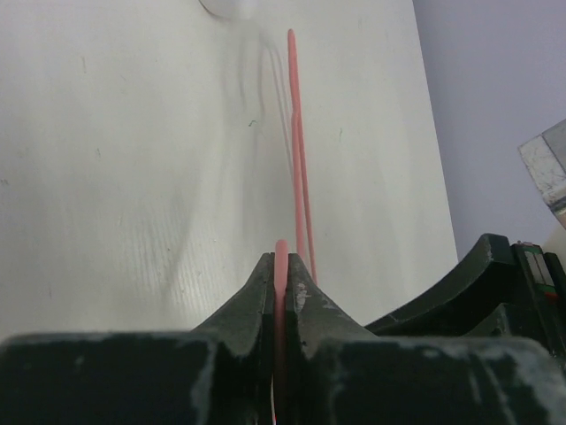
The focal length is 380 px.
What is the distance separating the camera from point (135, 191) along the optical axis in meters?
0.202

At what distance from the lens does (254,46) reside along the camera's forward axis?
30.0cm

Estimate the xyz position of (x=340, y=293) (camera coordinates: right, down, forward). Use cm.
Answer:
(5.2, 7.4, 34.9)

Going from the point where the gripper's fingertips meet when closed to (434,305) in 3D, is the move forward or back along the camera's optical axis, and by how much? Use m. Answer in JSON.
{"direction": "forward", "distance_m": 0.032}

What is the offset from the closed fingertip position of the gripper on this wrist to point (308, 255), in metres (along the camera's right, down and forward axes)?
(0.021, 0.016, 0.166)

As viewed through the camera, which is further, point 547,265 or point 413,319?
point 413,319

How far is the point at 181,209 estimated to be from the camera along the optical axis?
0.223 metres

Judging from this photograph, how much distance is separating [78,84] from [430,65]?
2.277 ft

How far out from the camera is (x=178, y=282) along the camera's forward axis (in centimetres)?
21.4

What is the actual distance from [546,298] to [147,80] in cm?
22.1

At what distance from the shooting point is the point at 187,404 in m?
0.030

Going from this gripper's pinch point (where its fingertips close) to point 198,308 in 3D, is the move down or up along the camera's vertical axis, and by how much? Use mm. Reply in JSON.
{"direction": "down", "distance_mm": 37}

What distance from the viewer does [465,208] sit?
2.332 ft

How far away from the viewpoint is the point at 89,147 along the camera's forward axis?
0.186 meters

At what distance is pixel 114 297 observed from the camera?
0.605 ft

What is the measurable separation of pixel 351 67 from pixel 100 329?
0.378 meters

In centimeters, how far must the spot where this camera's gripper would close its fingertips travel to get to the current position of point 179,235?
9.2

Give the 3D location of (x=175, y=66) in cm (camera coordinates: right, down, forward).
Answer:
(-6.6, -8.9, 23.5)

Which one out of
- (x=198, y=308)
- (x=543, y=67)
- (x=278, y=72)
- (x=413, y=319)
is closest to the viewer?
(x=413, y=319)

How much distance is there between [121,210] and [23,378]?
6.85 inches

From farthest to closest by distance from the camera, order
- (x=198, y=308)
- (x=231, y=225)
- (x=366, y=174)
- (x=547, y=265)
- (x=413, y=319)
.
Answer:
1. (x=366, y=174)
2. (x=231, y=225)
3. (x=198, y=308)
4. (x=413, y=319)
5. (x=547, y=265)

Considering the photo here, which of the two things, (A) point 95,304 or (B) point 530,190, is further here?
(B) point 530,190

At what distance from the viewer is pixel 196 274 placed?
0.739 feet

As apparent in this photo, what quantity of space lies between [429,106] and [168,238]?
0.593 metres

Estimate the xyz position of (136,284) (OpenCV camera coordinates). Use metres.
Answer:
(-0.075, 0.037, 0.195)
